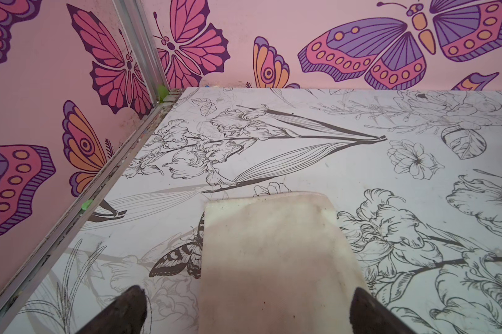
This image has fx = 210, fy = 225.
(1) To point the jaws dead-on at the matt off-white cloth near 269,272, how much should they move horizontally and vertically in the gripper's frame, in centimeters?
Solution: 1.7 centimeters to the right, 4.8 centimeters down
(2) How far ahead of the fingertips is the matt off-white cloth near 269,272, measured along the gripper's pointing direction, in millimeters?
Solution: 55 millimeters
